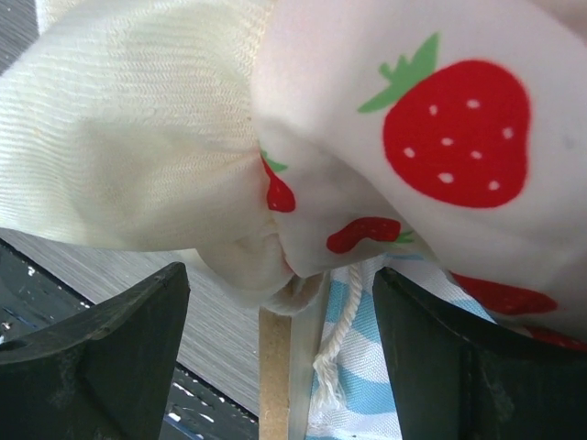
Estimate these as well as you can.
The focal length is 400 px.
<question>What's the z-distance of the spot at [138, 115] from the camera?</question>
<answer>0.064 m</answer>
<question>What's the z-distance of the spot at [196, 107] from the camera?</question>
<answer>0.065 m</answer>
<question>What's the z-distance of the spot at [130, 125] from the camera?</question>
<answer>0.064 m</answer>
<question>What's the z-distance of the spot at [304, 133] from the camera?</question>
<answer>0.062 m</answer>
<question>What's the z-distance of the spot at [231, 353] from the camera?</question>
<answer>0.310 m</answer>
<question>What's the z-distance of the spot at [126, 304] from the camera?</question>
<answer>0.100 m</answer>
